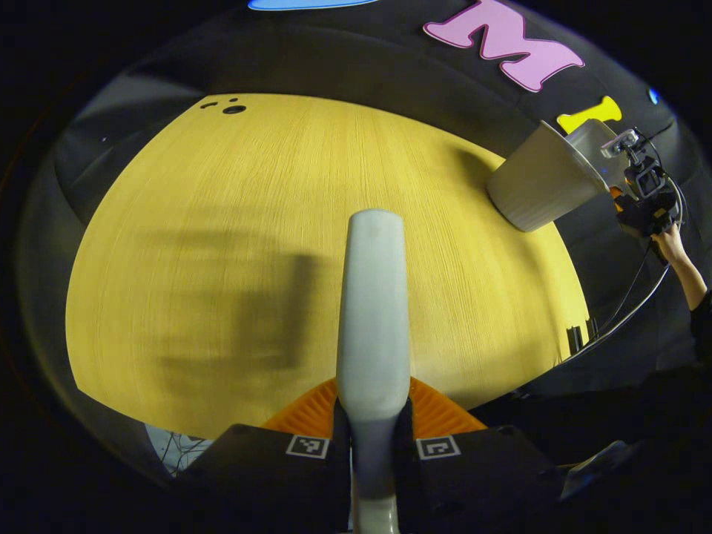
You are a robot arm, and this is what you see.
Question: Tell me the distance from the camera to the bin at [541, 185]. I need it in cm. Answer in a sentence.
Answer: I'd estimate 31.5 centimetres.

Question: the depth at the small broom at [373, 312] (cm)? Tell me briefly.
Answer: About 11.8 centimetres.

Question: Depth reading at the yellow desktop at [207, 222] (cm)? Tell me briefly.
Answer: Roughly 23.5 centimetres from the viewpoint.

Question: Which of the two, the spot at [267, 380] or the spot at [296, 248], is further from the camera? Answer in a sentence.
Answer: The farther one is the spot at [296, 248].

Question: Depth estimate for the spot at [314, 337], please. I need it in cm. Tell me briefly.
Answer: Depth: 21.9 centimetres.

